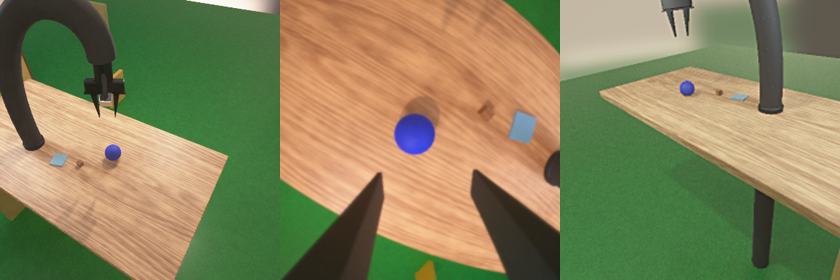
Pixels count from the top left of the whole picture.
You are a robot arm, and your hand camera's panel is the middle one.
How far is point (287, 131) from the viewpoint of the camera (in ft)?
1.04

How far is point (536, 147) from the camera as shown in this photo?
37.6 centimetres

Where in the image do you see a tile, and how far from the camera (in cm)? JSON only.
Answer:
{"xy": [522, 127], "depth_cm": 35.4}

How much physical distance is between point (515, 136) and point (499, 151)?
0.05 metres

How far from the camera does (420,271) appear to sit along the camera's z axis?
1.49m

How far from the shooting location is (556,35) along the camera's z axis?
44.96 inches

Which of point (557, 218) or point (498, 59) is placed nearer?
point (498, 59)

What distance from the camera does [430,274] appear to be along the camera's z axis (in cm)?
134.1

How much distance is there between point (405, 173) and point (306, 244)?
66.51 inches

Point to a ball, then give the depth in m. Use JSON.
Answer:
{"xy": [414, 134], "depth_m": 0.276}

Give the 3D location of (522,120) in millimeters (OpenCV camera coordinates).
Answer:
(208, -40, 350)

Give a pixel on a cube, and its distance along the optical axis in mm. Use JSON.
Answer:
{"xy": [485, 113], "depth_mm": 325}

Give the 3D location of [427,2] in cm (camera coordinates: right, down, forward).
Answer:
(1.5, -25.3, 28.9)

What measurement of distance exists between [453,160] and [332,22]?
0.35 metres

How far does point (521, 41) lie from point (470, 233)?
1.462 feet

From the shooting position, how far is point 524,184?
39.4 centimetres

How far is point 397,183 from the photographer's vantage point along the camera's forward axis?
36.2 cm

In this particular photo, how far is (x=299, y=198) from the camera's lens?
4.107 feet
